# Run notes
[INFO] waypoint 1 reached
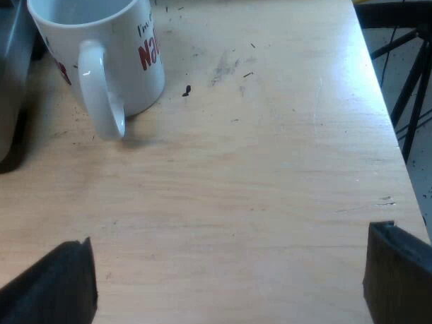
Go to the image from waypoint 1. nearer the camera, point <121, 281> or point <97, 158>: point <121, 281>
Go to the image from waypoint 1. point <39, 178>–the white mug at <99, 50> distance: 11 cm
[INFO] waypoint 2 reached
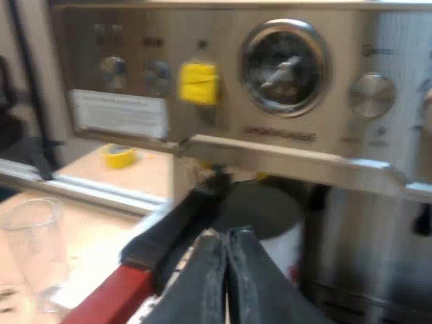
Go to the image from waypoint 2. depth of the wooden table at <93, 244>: 57 cm
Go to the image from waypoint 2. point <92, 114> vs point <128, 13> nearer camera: point <128, 13>
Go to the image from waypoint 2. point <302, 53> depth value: 21 cm
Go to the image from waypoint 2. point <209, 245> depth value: 10 cm
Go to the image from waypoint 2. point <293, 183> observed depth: 35 cm
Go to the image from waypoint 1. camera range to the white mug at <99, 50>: 29 cm
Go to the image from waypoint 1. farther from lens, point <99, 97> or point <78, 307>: point <99, 97>
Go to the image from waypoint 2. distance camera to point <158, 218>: 52 cm
